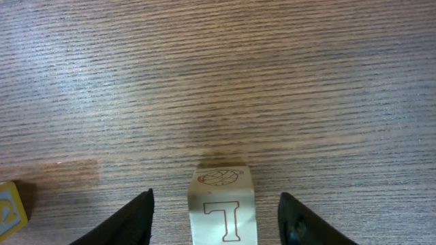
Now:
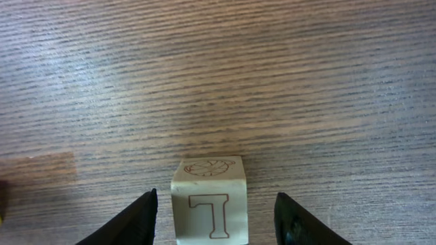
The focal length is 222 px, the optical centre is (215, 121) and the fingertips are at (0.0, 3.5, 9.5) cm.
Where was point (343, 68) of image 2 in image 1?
[344, 90]
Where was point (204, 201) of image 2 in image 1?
[217, 207]
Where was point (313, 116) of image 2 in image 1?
[317, 132]
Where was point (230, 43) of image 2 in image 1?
[244, 66]
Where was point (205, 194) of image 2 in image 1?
[218, 201]
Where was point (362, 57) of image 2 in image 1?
[361, 81]
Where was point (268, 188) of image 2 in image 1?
[274, 196]
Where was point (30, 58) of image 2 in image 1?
[63, 74]
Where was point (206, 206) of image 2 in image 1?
[219, 212]
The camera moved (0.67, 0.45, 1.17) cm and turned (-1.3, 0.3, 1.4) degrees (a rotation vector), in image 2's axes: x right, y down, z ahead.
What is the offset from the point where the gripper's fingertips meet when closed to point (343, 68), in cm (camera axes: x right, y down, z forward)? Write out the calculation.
Match in image 1: (344, 90)
Lens distortion: small
Without the rotation = (344, 90) rotated by (1.3, -0.3, -1.4) degrees = (342, 82)
Parallax in y = 82 - 68 = 14 px
Pixels from centre = 82 - 121 = -39 px
Depth = (focal length * move down - pixels from centre * move ahead) / parallax = (222 * 0.45 - (-39) * 1.17) / 14 = (99.9 - (-45.63)) / 14 = 145.53 / 14 = 10.4 cm
Right of the camera = (x - centre x) * depth / focal length = (343 - 215) * 10.4 / 222 = 6.0 cm
Down from the camera = (y - centre y) * depth / focal length = (68 - 121) * 10.4 / 222 = -2.5 cm
From the fingertips = (right, down, depth) - fingertips = (6.0, -2.5, 10.4) - (0.0, 3.5, 9.5) = (6.0, -6.0, 0.9) cm
Is that point where the fingertips would close? no
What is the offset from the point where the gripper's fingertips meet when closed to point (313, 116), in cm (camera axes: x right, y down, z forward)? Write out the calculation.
Match in image 1: (317, 132)
Lens distortion: small
Without the rotation = (317, 132) rotated by (1.3, -0.3, -1.4) degrees = (316, 124)
Parallax in y = 124 - 116 = 8 px, too small to triangulate
Depth ≈ 11.0 cm
Right of the camera = (x - centre x) * depth / focal length = (313 - 215) * 11.0 / 222 = 4.9 cm
Down from the camera = (y - centre y) * depth / focal length = (116 - 121) * 11.0 / 222 = -0.2 cm
From the fingertips = (right, down, depth) - fingertips = (4.9, -0.2, 11.0) - (0.0, 3.5, 9.5) = (4.9, -3.7, 1.5) cm
Is that point where the fingertips would close? no
